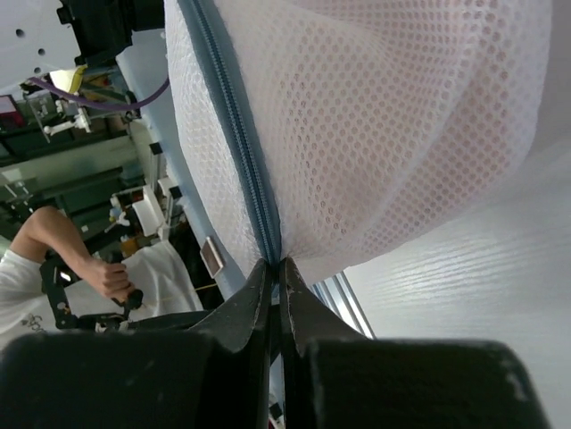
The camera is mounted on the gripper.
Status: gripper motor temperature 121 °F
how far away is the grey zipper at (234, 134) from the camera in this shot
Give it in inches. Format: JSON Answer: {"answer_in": 4.9}
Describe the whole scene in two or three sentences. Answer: Black gripper fingers meet at the grey-blue zipper of a white mesh item above a pale surface. To the left, a person in a white shirt holds a black handle, and a purple cable runs near the top. The background is a cluttered room with assorted equipment.
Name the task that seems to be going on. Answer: Handling a zippered mesh bag
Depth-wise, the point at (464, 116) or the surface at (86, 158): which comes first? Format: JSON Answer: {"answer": "point at (464, 116)"}
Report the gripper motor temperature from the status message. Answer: 121 °F
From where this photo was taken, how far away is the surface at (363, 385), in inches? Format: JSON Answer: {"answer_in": 1.2}
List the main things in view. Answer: White mesh fabric with a zipper, black gripper fingers, a pale tabletop, a person's arm, a purple cable
